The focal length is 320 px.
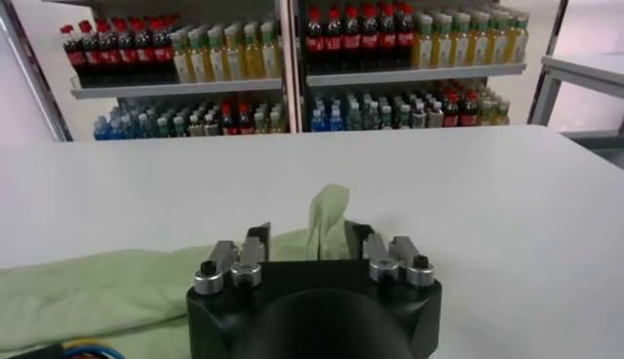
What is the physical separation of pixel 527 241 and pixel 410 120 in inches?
43.78

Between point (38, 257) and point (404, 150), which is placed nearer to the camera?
point (38, 257)

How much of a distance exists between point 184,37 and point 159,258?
120.4 cm

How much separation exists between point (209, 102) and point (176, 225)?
1.293 meters

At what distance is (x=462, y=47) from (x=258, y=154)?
1.098m

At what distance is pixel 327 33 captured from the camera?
124.1 cm

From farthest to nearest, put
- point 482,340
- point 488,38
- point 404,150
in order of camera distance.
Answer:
point 488,38, point 404,150, point 482,340

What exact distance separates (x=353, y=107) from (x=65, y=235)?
1.142 meters

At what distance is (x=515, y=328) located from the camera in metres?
0.228

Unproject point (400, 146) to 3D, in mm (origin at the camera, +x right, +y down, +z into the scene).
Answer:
(131, -53, 495)

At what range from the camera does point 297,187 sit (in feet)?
1.334

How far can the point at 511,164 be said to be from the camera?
433mm

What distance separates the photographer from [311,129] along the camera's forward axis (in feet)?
4.524

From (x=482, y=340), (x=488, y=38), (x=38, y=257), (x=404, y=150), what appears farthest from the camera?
(x=488, y=38)

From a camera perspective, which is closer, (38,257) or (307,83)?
(38,257)

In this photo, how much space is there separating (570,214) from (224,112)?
1274 millimetres

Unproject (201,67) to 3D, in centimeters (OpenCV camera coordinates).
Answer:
(-45.9, -45.4, 127.9)

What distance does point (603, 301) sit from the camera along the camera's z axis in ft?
0.797

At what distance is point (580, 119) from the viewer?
1.941 meters

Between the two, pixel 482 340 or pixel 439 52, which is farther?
pixel 439 52

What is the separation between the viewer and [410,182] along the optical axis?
0.408 m

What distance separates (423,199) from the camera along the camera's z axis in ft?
1.227

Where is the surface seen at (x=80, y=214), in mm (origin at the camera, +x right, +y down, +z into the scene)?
(-281, 40, 379)
